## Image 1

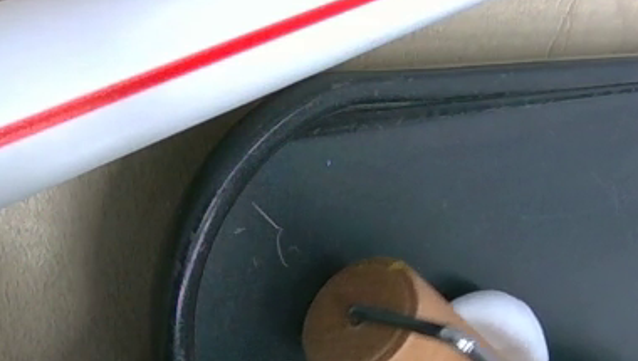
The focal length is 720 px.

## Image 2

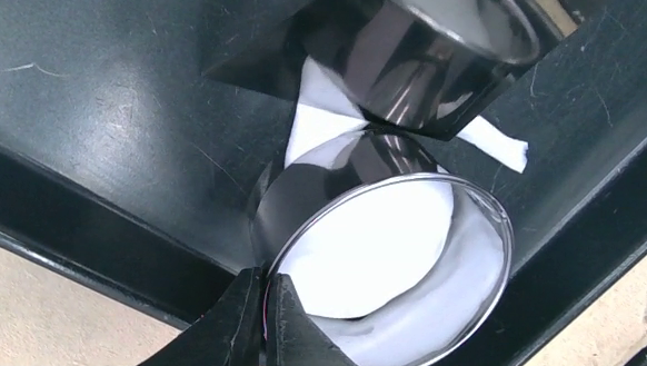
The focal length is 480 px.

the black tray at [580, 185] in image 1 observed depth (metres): 0.232
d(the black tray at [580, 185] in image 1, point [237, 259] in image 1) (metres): 0.127
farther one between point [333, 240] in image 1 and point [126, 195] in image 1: point [333, 240] in image 1
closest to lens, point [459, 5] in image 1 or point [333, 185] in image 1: point [459, 5] in image 1
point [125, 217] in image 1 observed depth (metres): 0.130
